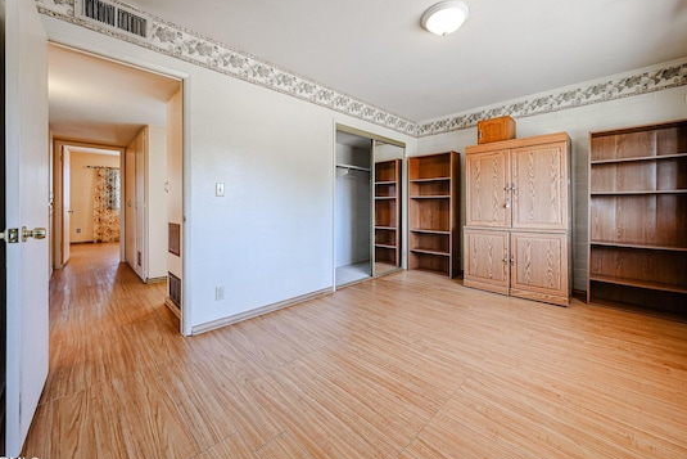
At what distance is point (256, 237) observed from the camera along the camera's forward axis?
9.20 feet

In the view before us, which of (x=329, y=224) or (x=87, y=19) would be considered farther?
(x=329, y=224)

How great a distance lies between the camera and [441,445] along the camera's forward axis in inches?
50.5

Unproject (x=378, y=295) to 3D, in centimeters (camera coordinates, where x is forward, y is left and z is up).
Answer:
(342, -44, -77)

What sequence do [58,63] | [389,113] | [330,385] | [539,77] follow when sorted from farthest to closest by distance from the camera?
[389,113]
[539,77]
[58,63]
[330,385]

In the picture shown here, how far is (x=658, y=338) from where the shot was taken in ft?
7.03

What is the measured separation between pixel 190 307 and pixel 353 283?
204 centimetres

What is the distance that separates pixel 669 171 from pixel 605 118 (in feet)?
2.66

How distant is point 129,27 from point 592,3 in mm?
3258

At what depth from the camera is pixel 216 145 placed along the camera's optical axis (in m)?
2.47

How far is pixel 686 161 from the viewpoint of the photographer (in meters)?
2.48

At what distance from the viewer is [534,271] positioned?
3.08 metres

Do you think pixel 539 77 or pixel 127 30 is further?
pixel 539 77

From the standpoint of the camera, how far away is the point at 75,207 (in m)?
8.06

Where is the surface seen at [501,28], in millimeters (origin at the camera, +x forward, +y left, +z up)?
(2081, -1262, 1595)

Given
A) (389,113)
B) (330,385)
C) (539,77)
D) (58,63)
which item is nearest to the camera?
(330,385)

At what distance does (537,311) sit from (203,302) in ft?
10.3

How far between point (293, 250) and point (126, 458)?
6.58 ft

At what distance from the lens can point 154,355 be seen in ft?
6.99

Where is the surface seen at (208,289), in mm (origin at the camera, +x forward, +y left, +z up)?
(2512, 1135, -502)

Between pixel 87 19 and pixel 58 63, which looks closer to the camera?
pixel 87 19

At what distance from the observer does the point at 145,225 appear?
4.14 metres

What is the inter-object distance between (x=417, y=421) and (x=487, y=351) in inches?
36.4
